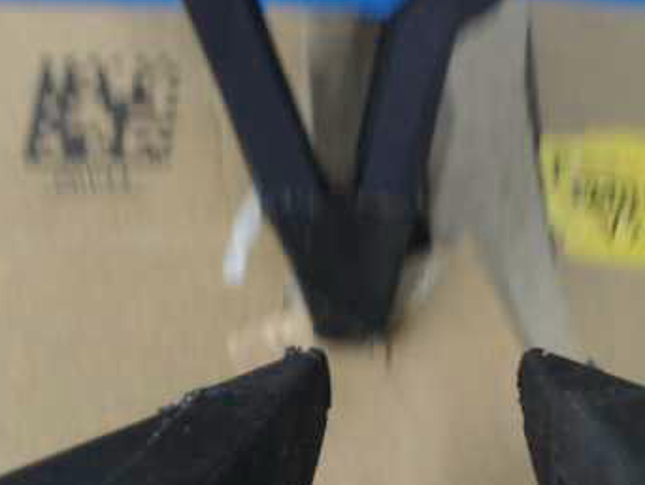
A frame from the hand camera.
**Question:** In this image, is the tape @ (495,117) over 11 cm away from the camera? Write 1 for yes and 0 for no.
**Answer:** 1

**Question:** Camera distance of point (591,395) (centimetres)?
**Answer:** 12.4

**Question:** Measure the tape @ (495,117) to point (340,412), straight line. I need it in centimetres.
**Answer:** 8.1

